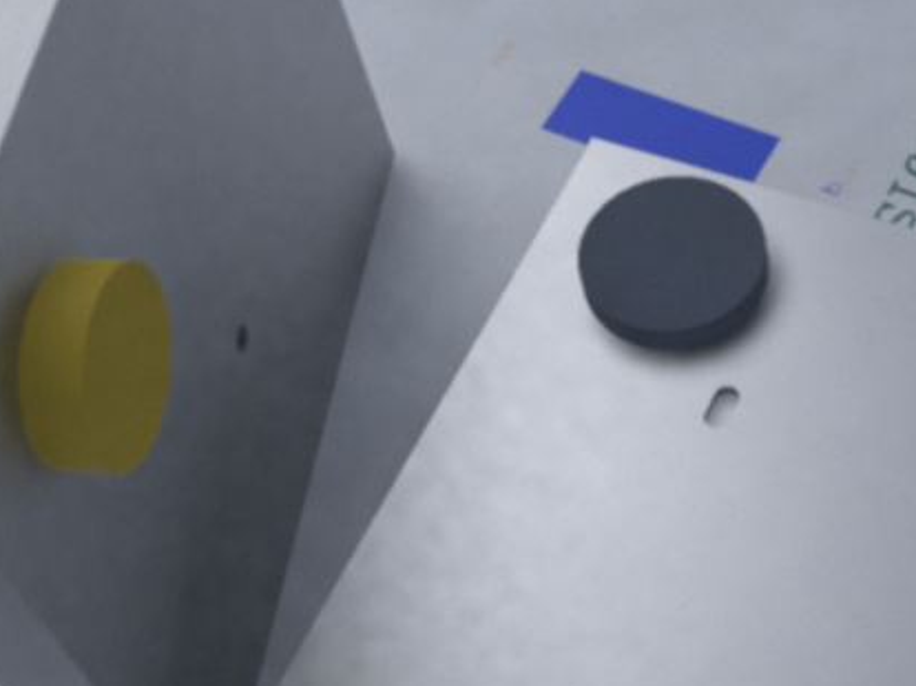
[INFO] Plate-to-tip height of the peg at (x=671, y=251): 9 millimeters
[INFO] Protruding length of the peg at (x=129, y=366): 13 millimeters
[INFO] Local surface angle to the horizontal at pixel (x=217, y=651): 90°
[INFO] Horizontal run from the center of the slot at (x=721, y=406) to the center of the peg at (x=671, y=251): 43 millimeters
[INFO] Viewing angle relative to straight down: 36°
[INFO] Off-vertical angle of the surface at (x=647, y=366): 90°
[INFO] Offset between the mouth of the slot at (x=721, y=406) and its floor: 3 millimeters
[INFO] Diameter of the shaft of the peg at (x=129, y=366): 42 millimeters
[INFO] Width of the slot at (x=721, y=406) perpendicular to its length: 6 millimeters
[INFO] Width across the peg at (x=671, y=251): 49 millimeters
